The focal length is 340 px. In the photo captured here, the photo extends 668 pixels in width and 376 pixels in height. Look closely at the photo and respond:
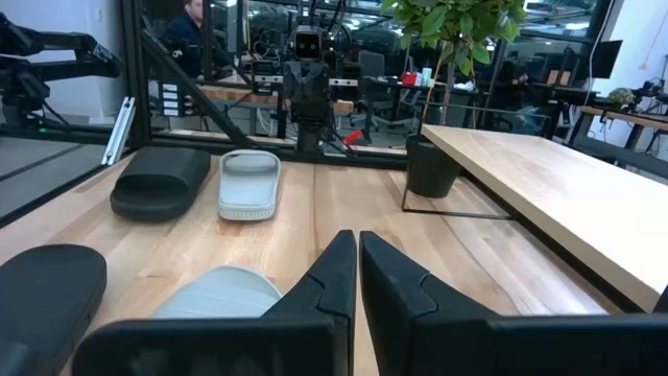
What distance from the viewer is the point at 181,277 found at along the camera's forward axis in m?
0.36

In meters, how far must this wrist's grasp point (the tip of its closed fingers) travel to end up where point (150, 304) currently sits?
0.29

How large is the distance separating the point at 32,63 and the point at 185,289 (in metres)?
0.74

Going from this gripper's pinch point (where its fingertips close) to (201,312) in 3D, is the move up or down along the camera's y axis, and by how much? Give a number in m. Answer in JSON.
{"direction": "down", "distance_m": 0.078}

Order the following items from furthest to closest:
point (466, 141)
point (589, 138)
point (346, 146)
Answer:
point (589, 138) > point (346, 146) > point (466, 141)

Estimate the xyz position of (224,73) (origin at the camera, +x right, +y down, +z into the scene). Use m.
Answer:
(-0.656, -0.686, 2.071)

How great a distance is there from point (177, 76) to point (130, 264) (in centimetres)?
44.8

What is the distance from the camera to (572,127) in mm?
3675

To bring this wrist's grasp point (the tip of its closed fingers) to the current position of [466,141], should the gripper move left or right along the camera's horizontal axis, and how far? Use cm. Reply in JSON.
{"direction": "right", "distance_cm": 16.3}

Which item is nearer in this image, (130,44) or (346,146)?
(130,44)

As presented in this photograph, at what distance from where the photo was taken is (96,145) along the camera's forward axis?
2.343 ft

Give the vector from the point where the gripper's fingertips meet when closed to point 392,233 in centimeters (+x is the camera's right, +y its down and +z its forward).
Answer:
(7.8, 5.1, 39.2)

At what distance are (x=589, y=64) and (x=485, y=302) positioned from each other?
455.9 centimetres

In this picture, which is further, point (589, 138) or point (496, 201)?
point (589, 138)

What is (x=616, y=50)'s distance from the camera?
356.3cm

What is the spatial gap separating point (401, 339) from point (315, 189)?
0.56 meters

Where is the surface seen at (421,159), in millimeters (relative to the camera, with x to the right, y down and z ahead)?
(162, -49, 622)

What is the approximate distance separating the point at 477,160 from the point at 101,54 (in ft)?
2.60

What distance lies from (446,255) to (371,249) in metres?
0.41

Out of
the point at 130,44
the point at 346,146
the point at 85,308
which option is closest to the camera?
the point at 85,308

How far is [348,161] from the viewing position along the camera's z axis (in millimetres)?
770

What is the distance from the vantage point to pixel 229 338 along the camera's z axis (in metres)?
0.04

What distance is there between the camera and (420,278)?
0.07m

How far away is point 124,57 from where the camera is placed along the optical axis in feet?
2.15

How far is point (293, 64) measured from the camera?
0.57 meters

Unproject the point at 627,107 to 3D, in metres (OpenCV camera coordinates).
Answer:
(2.958, -0.789, 3.369)

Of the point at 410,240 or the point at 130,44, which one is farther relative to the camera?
the point at 130,44
